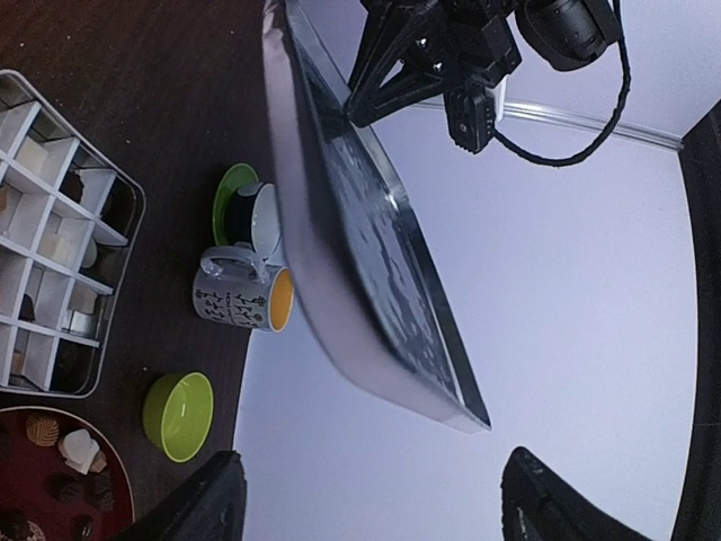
For this image, determine the depth of the spot at pixel (180, 313).
About 453 millimetres

For this image, determine the depth of the spot at pixel (456, 453).
About 624 millimetres

For this image, determine the depth of the spot at pixel (247, 237).
About 495 millimetres

